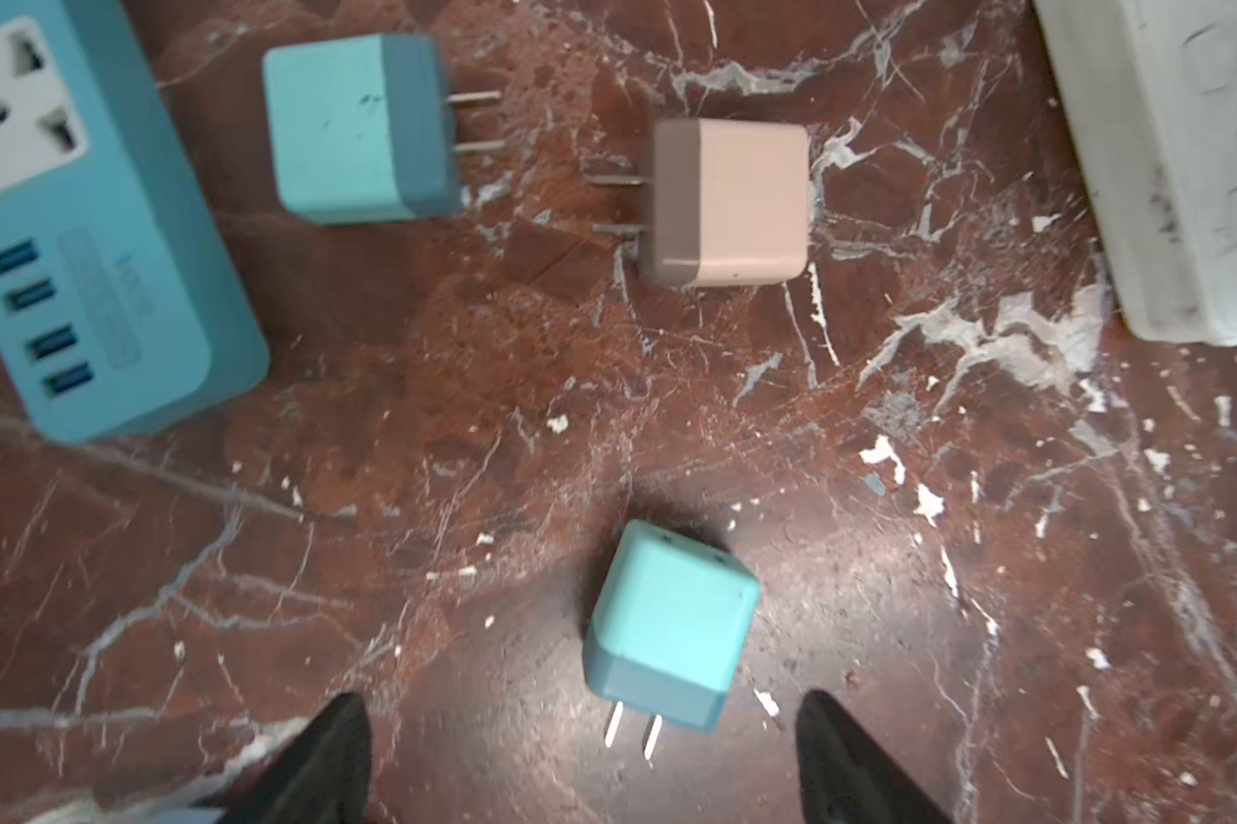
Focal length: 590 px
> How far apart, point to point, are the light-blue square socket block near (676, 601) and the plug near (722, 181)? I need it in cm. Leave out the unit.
11.1
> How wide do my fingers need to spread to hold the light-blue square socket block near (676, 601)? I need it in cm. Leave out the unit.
4.3
